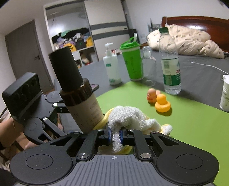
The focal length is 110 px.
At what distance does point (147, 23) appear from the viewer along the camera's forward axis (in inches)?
78.68

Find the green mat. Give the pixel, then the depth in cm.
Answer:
[186,129], 19.6 cm

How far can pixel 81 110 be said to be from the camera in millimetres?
132

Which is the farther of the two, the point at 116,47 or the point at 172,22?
the point at 116,47

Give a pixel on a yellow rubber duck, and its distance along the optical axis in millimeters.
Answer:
(162, 103), 264 millimeters

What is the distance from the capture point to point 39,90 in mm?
196

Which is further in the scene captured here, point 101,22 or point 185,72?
point 101,22

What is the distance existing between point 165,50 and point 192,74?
0.269 m

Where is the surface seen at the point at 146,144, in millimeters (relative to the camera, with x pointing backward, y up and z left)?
(-71, -33, -24)

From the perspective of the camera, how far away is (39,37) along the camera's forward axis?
5.918ft

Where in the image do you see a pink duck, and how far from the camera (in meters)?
(151, 95), 0.300 meters

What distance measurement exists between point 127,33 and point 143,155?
2998mm

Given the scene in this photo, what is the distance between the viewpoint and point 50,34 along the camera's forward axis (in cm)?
190.2

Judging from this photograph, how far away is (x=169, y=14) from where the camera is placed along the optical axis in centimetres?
142.5

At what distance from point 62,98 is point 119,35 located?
275.6 cm

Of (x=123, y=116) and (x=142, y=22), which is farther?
(x=142, y=22)

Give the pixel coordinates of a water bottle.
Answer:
(170,63)

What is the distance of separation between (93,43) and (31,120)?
2402 mm

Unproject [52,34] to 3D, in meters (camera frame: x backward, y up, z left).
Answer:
(-1.926, 1.569, 1.496)

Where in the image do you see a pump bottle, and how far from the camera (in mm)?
(112, 64), 454 mm

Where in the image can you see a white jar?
(225, 96)

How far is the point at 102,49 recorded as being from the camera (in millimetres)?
2293

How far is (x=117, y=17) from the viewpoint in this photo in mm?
2152
